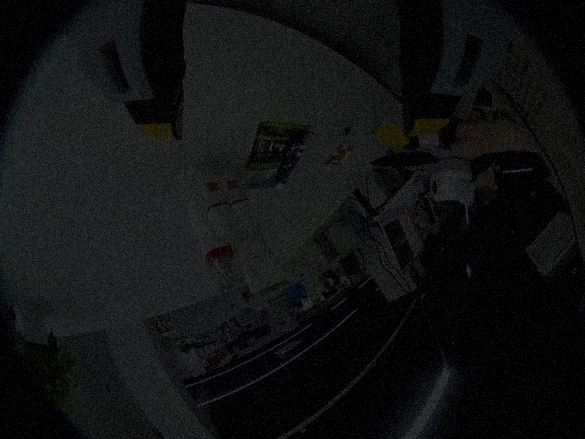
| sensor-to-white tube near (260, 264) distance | 26.2 centimetres |
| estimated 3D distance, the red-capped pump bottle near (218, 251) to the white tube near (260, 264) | 6.3 centimetres |
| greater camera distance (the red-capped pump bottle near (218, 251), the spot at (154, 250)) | the spot at (154, 250) |
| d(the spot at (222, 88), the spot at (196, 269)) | 53.6 centimetres |
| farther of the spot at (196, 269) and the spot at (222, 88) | the spot at (196, 269) |
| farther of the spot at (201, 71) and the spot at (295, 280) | the spot at (295, 280) |
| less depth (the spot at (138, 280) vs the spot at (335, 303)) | the spot at (138, 280) |
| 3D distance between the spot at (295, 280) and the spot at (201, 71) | 280.2 centimetres |
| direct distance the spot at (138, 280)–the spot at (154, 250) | 17.1 centimetres |
